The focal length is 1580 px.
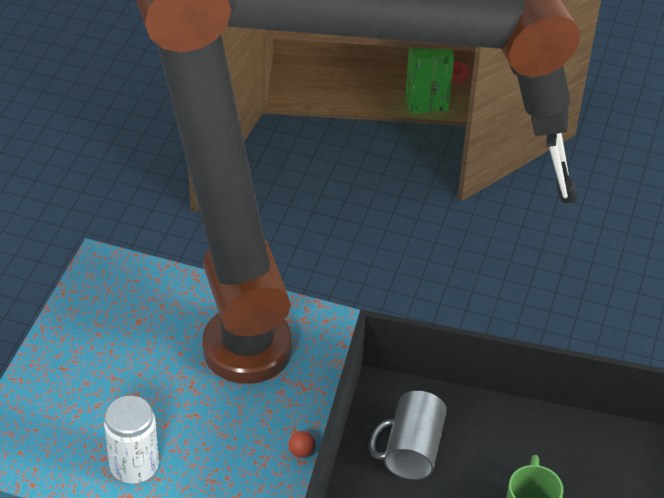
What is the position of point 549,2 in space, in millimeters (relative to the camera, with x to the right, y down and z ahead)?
(298, -339, 2172)

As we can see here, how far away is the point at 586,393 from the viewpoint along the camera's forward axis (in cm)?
238.3

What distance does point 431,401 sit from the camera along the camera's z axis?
232.3 cm

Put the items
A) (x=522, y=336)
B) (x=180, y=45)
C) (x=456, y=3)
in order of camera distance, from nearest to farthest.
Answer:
(x=180, y=45)
(x=456, y=3)
(x=522, y=336)

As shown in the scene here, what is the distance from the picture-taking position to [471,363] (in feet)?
7.852

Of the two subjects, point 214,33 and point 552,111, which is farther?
point 552,111

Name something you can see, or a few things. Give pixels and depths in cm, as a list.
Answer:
- mug (534,482): 226.6 cm
- ball (301,444): 230.8 cm

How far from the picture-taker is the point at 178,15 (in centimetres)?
189.1

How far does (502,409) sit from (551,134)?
1.391 feet

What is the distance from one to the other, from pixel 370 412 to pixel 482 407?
17.1 cm

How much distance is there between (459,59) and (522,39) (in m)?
1.757

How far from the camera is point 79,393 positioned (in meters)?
2.406

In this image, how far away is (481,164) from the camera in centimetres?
356.2

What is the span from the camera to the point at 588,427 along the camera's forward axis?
7.827 feet

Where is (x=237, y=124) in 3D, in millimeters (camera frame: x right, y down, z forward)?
(-125, -165, 2097)

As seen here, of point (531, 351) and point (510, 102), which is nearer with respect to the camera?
point (531, 351)

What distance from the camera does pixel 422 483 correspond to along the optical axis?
230.7cm

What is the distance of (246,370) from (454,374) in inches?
12.48
